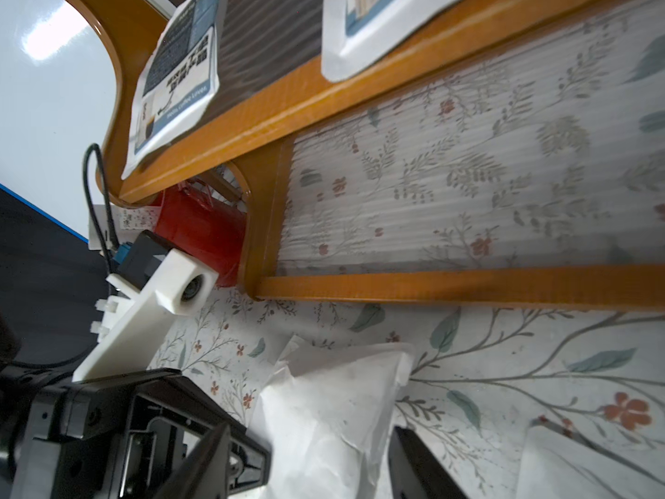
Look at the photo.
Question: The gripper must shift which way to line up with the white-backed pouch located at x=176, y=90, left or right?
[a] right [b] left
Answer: b

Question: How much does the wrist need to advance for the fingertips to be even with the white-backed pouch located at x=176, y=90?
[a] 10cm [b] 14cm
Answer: b

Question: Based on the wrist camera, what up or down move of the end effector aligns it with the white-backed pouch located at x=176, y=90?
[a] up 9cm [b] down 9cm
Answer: a

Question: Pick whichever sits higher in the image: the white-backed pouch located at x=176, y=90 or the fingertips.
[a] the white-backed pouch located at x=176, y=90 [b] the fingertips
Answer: a

